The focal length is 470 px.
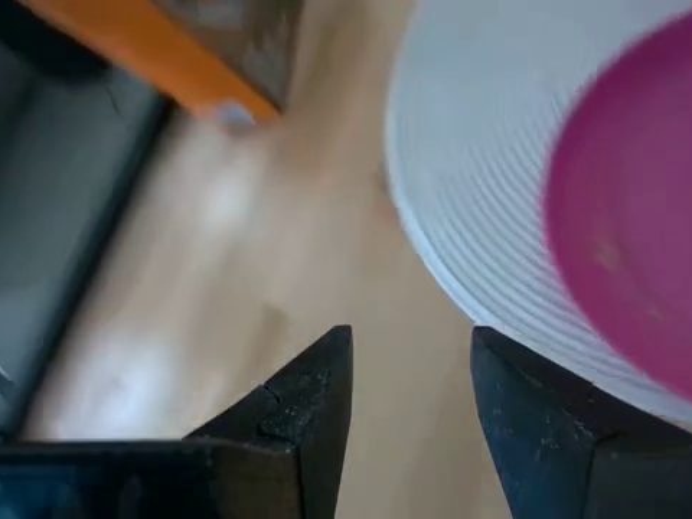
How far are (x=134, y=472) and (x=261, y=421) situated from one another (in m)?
0.028

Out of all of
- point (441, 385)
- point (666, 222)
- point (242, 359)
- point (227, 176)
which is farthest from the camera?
point (227, 176)

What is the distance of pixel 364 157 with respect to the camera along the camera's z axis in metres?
0.317

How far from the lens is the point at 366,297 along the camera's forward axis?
0.937 ft

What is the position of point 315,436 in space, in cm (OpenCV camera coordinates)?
(-0.4, 2.5, 6.7)

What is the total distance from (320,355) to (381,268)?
20.1 centimetres

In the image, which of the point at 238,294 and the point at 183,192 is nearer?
the point at 238,294

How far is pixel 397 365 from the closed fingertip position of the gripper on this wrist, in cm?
16.0

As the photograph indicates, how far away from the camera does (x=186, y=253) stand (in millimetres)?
374

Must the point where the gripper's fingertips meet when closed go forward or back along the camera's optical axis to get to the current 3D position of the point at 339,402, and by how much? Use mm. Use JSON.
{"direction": "back", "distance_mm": 24}

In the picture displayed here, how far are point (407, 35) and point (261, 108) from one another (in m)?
0.119

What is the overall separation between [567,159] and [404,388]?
0.484 feet

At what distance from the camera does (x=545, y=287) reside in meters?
0.235

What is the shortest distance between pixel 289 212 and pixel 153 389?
0.540 feet

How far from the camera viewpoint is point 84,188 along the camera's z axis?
1.466 ft

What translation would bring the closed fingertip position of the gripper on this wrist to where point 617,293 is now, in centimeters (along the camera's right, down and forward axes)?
(11.0, -0.4, 10.1)

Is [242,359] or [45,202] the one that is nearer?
[242,359]

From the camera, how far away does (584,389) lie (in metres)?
0.071

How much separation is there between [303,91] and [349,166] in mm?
86

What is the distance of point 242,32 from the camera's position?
1.069 feet

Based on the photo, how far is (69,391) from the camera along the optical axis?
0.393 meters

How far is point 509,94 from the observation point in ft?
0.909

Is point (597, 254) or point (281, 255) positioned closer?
point (597, 254)

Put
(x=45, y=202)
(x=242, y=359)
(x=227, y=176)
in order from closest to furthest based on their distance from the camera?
1. (x=242, y=359)
2. (x=227, y=176)
3. (x=45, y=202)

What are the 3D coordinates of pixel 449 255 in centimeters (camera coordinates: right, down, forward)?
(5.9, -0.2, 26.5)

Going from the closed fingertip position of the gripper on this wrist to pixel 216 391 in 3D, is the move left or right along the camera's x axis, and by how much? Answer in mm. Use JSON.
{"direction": "left", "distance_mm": 103}

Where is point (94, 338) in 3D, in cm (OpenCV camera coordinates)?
(-20.9, 6.6, 39.8)
